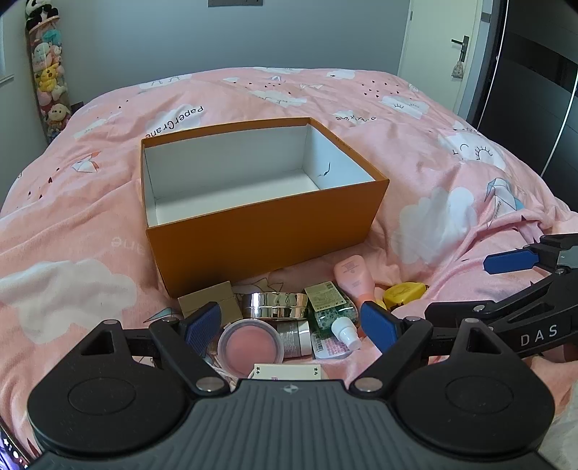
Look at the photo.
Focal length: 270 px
What's the range from the camera to the pink-lidded jar seen at (251, 343)? Answer in centimeters.
Answer:
24.5 centimetres
What's the range from the camera to the empty orange box seen at (267, 234)? Answer in centimeters.
Answer:
28.8 centimetres
What's the range from the camera to the yellow tape measure seen at (402, 292)? Answer in centimeters.
Answer:
32.0 centimetres
What's the range from the camera to the door seen at (444, 46)? Answer in centimeters.
Answer:
158.1 centimetres
What's the range from the camera to the green bottle seen at (329, 306)? Answer in centimeters.
Answer:
28.2 centimetres
What's the range from the camera to the silver tin seen at (275, 306)? Answer in centimeters.
Answer:
27.4 centimetres
Work out how far the spot at pixel (169, 188) is from the camera's viewpoint. Answer in centimeters.
Answer:
41.8 centimetres
Between the empty orange box seen at (267, 234) and the door seen at (444, 46), how far is it? Answer in centimeters.
Answer:
252.4 centimetres
